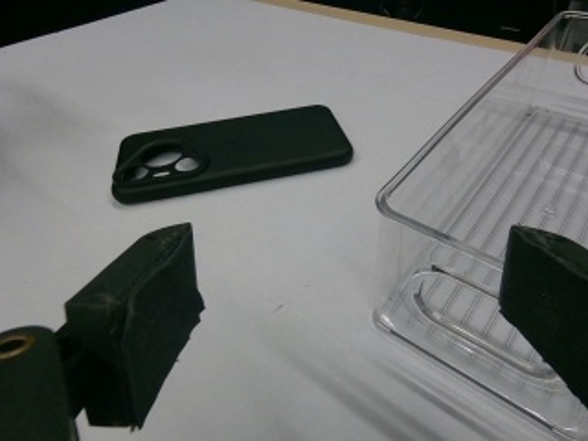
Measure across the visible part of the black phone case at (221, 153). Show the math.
Physical span ~ 16.1 cm
Edges: (114, 171), (343, 133)
Span in pixels = sqrt((343 - 114)**2 + (171 - 133)**2) = 232 px
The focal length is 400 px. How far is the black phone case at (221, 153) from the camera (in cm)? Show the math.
Depth = focal length * physical span / span in pixels = 400 * 16.1 / 232 = 27.8 cm
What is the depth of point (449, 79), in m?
0.375
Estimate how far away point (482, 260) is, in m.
0.121
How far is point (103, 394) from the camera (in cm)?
6.5
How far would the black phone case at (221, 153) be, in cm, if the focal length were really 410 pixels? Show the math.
Depth = focal length * physical span / span in pixels = 410 * 16.1 / 232 = 28.5 cm
